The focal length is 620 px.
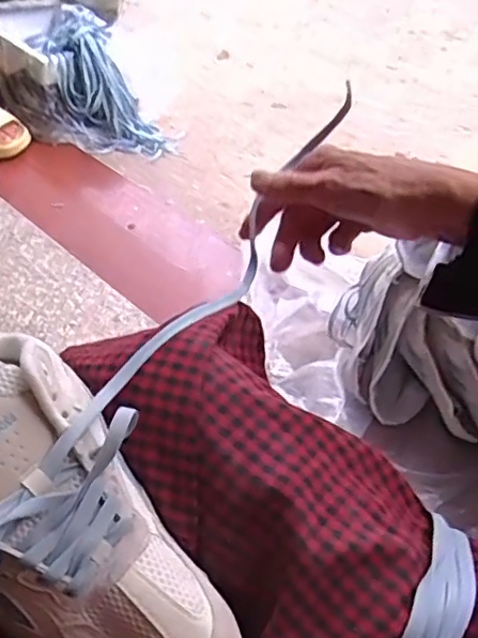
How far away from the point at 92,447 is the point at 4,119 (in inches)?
44.82

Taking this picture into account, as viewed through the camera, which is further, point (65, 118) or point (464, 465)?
point (65, 118)

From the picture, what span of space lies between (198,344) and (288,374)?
1.745 feet

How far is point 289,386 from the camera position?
867 mm

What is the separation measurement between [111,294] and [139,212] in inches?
8.26

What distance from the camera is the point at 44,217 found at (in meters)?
1.162

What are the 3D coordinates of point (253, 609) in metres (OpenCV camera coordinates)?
(0.007, 0.157, 0.324)

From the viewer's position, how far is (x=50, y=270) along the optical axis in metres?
1.066

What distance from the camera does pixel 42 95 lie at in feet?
4.142

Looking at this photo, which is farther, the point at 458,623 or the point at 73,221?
the point at 73,221

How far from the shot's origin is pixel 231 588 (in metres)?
0.334

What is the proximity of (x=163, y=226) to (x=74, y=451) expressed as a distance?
2.854 ft

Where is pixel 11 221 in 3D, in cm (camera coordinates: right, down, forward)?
(-43.6, -18.4, 114.5)

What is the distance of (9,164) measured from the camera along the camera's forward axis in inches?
49.09

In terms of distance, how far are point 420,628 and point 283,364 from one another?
0.594 meters

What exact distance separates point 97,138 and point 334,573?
1.186 m

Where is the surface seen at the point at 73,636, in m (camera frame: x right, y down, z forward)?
(-0.083, 0.159, 0.289)

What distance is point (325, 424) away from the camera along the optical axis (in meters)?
0.377

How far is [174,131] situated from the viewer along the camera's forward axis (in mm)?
1421

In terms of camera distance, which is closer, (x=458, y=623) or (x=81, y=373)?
(x=458, y=623)

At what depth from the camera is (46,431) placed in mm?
303

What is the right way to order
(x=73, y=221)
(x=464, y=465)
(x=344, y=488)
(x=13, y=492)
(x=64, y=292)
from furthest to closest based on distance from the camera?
(x=73, y=221), (x=64, y=292), (x=464, y=465), (x=344, y=488), (x=13, y=492)

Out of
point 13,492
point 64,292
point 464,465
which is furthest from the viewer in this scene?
point 64,292
